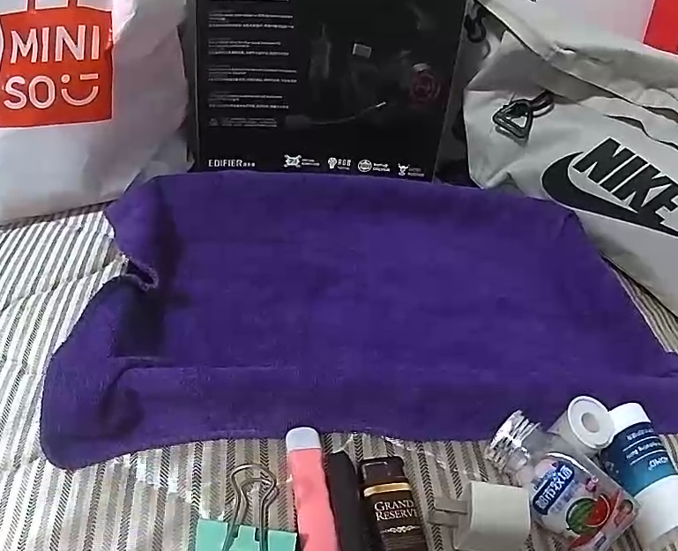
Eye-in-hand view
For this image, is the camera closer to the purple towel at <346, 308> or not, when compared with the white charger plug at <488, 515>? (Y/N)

N

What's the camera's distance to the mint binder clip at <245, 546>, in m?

That's 0.194 metres.

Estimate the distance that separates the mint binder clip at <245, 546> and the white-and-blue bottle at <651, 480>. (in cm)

20.2 centimetres

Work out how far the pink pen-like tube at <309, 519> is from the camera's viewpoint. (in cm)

It's about 20.8 centimetres away.

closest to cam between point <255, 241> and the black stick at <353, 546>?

The closer one is the black stick at <353, 546>.

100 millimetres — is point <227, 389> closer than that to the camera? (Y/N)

N

